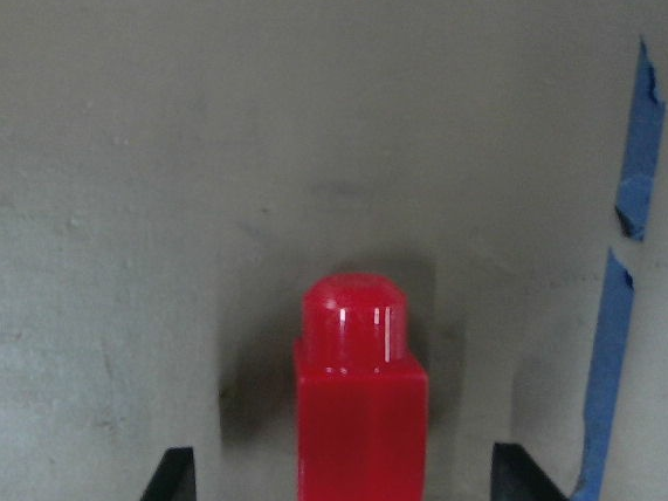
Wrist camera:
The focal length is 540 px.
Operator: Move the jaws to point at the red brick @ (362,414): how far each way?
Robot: right: 0.3 cm and up: 2.6 cm
